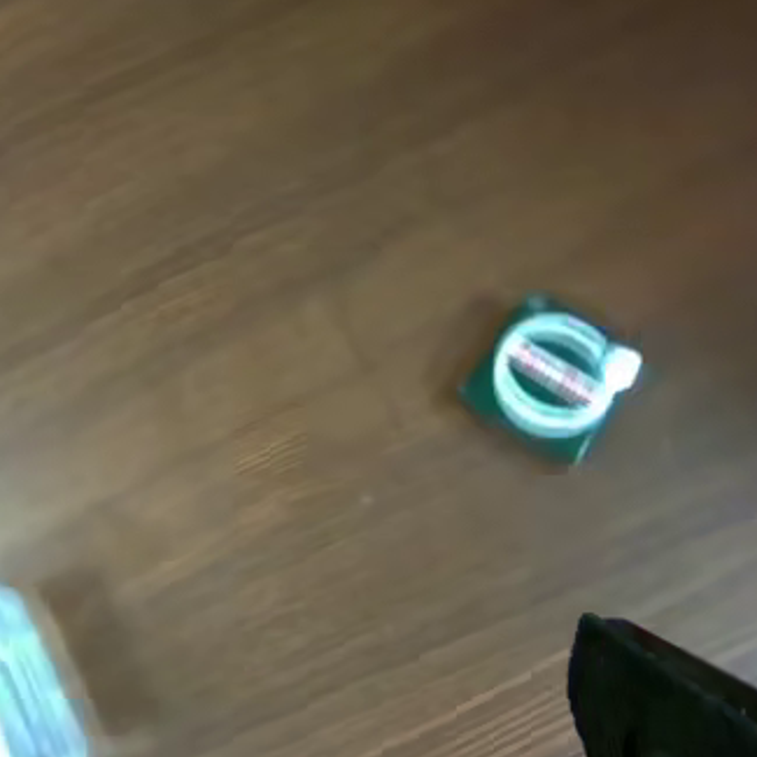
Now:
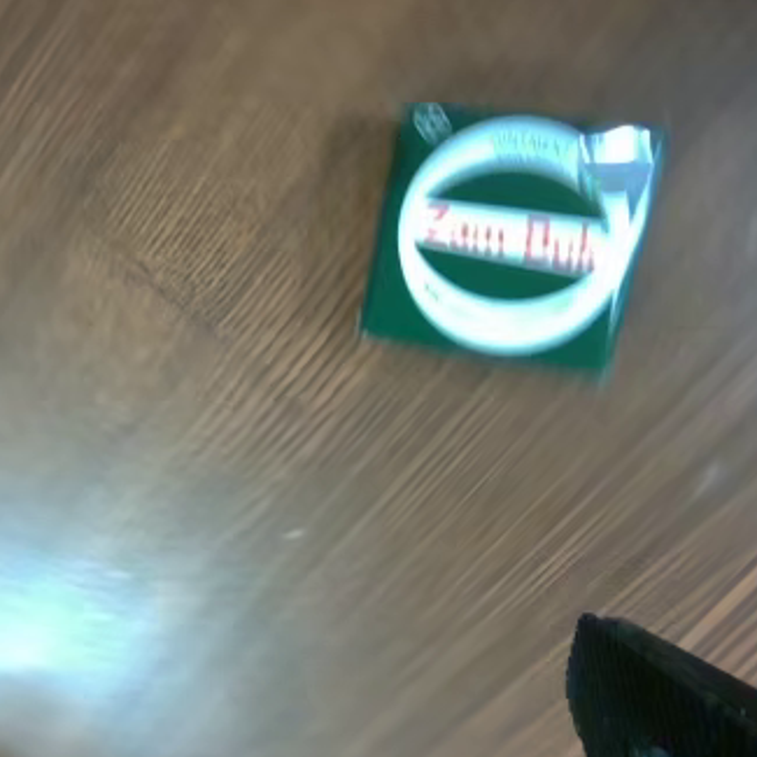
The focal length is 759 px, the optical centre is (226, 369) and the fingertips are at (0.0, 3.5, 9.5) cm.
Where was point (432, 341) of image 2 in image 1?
[495, 412]
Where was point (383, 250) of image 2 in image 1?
[489, 355]
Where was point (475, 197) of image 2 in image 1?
[546, 346]
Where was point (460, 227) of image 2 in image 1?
[532, 358]
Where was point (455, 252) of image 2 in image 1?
[525, 369]
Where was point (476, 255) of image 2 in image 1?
[535, 375]
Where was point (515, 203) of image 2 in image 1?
[564, 357]
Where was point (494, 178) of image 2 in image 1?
[557, 343]
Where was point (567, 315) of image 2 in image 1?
[569, 422]
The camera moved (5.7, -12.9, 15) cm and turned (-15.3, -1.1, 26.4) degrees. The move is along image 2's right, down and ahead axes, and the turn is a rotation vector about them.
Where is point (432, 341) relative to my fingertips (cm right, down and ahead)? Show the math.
Match in image 1: (495, 412)
Lens distortion: small
Without the rotation = (495, 412) rotated by (15.3, 1.1, -26.4) degrees = (466, 78)
Parallax in y = 78 - 341 = -263 px
Pixels from centre = 78 - 369 = -291 px
Depth = (focal length * move down - pixels from centre * move ahead) / parallax = (759 * (-12.9) - (-291) * 15) / (-263) = (-9791.1 - (-4365)) / (-263) = -5426.1 / (-263) = 20.6 cm
Right of the camera = (x - centre x) * depth / focal length = (432 - 226) * 20.6 / 759 = 5.6 cm
Down from the camera = (y - centre y) * depth / focal length = (341 - 369) * 20.6 / 759 = -0.8 cm
Offset = (right, down, depth) - fingertips = (5.6, -0.8, 20.6) - (0.0, 3.5, 9.5) = (5.6, -4.3, 11.1) cm
Is that point where the fingertips would close? no
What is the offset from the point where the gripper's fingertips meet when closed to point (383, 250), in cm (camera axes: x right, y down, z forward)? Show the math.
Match in image 1: (489, 355)
Lens distortion: small
Without the rotation = (489, 355) rotated by (15.3, 1.1, -26.4) degrees = (438, 22)
Parallax in y = 22 - 250 = -228 px
Pixels from centre = 22 - 369 = -347 px
Depth = (focal length * move down - pixels from centre * move ahead) / parallax = (759 * (-12.9) - (-347) * 15) / (-228) = (-9791.1 - (-5205)) / (-228) = -4586.1 / (-228) = 20.1 cm
Right of the camera = (x - centre x) * depth / focal length = (383 - 226) * 20.1 / 759 = 4.2 cm
Down from the camera = (y - centre y) * depth / focal length = (250 - 369) * 20.1 / 759 = -3.2 cm
Offset = (right, down, depth) - fingertips = (4.2, -3.2, 20.1) - (0.0, 3.5, 9.5) = (4.2, -6.7, 10.6) cm
Is that point where the fingertips would close? no
